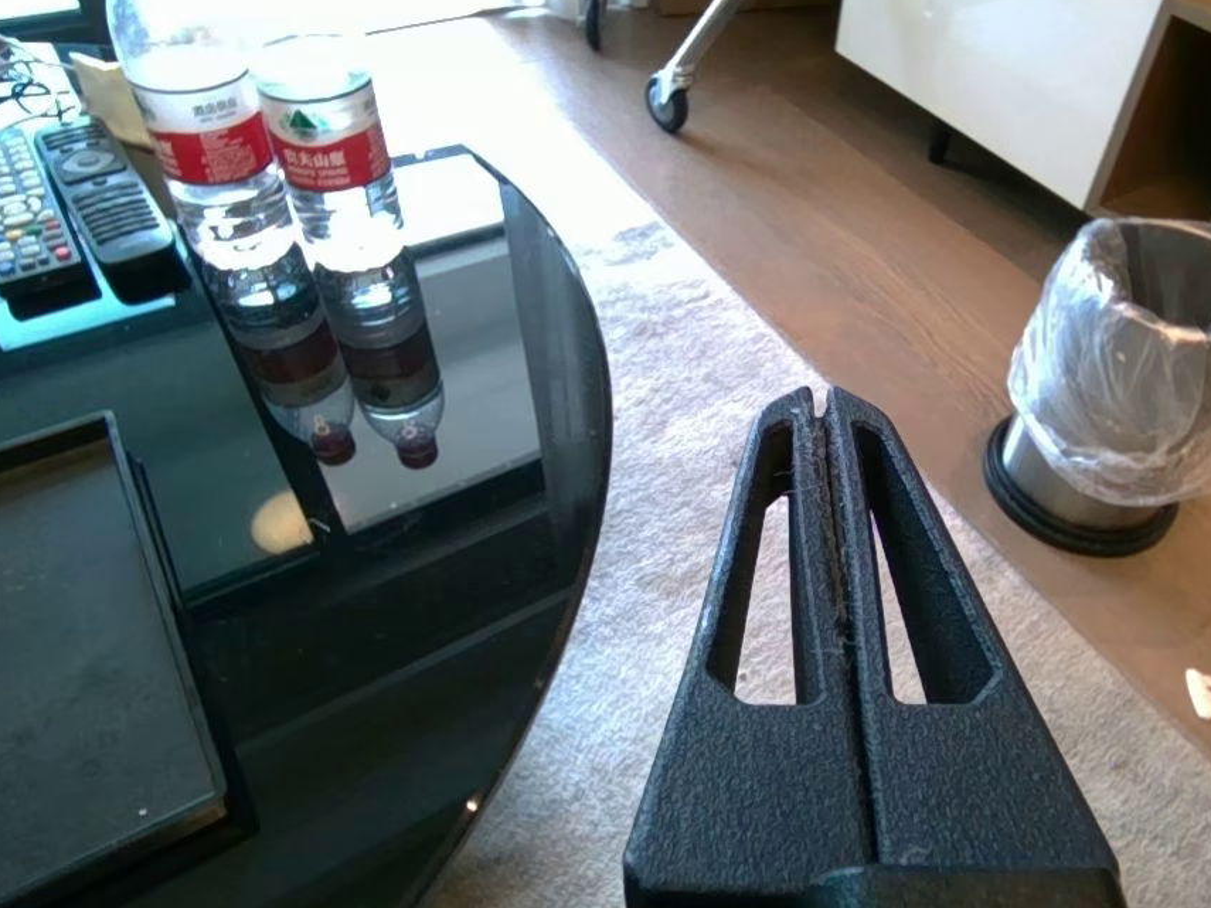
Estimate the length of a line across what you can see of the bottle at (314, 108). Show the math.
Real size ≈ 5.9 cm
Endpoints: (266, 119), (374, 96)
Size in the image = √((374 − 266)² + (119 − 96)²) = 110 px
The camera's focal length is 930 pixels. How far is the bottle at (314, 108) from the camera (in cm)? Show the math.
Depth = focal length × real size / size in the image = 930 × 5.9 / 110 = 49.9 cm
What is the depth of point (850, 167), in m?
1.619
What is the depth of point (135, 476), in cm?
44.9
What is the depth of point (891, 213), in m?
1.529
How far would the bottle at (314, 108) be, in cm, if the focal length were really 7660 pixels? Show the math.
Depth = focal length × real size / size in the image = 7660 × 5.9 / 110 = 410.9 cm
